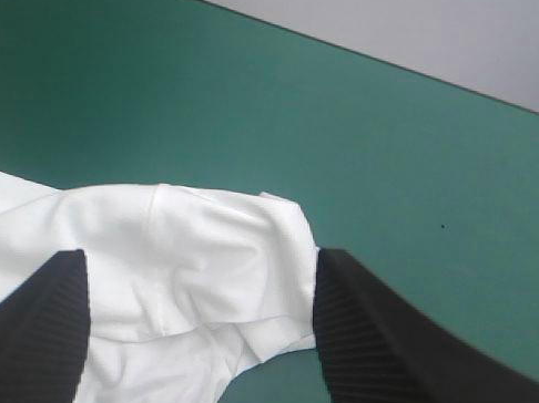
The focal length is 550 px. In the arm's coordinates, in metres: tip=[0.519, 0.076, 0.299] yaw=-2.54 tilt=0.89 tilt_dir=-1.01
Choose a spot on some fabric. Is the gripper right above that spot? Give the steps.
Fabric: pixel (201, 272)
Where the gripper would land: (168, 397)
Gap right in the picture ~ 0.018 m
Gap up in the picture ~ 0.072 m
Picture right, in the arm's axes = (cos(yaw), sin(yaw)) = (cos(-2.54), sin(-2.54)) = (-0.824, -0.566)
Picture up, in the arm's axes = (-sin(yaw), cos(yaw)) = (0.566, -0.824)
Move = gap right * picture right + gap up * picture up = 0.018 * (-0.824, -0.566) + 0.072 * (0.566, -0.824) = (0.026, -0.070) m
Target = tip + move = (0.519, 0.076) + (0.026, -0.070) = (0.545, 0.006) m
Distance to move = sqrt(0.026**2 + (-0.070)**2) = 0.075 m
Lined up (within 0.02 m)? 0.075 >= 0.02, so no
